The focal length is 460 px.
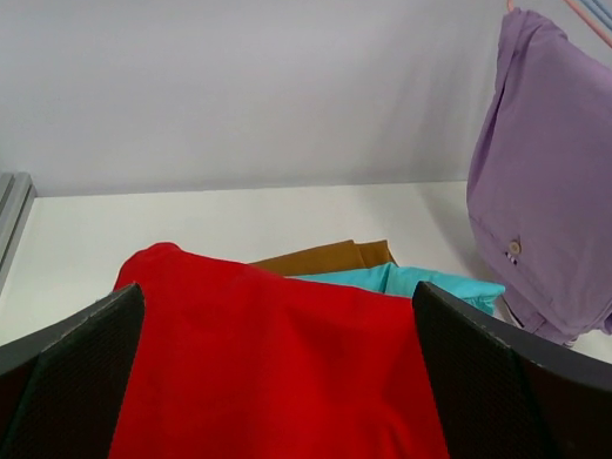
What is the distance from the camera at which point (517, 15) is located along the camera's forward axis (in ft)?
1.628

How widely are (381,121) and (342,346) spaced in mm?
520

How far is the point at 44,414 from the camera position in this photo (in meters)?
0.086

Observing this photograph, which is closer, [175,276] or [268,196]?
[175,276]

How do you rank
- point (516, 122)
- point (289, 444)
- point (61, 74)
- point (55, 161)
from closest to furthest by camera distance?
1. point (289, 444)
2. point (516, 122)
3. point (61, 74)
4. point (55, 161)

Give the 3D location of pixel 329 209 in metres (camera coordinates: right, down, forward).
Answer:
(0.036, -0.031, 0.719)

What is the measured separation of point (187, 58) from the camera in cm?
60.3

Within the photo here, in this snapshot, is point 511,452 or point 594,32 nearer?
point 511,452

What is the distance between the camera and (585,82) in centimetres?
41.9

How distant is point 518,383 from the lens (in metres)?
0.088

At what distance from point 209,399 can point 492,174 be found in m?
0.425

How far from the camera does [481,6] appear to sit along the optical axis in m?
0.625

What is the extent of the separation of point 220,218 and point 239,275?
40.8 centimetres

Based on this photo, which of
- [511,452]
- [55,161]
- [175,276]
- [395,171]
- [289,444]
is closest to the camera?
[511,452]

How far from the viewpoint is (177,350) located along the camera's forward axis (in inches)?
10.39

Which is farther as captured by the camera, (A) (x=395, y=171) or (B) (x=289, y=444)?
(A) (x=395, y=171)

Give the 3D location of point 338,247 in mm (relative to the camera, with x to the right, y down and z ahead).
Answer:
(25, 14, 355)

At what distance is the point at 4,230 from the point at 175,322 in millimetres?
465

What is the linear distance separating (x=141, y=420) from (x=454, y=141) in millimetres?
662

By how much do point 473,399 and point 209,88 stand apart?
60.5cm

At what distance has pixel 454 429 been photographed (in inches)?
4.69

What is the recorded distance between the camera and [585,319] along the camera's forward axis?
0.457 m

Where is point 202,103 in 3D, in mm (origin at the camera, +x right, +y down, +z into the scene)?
(-148, -179, 650)
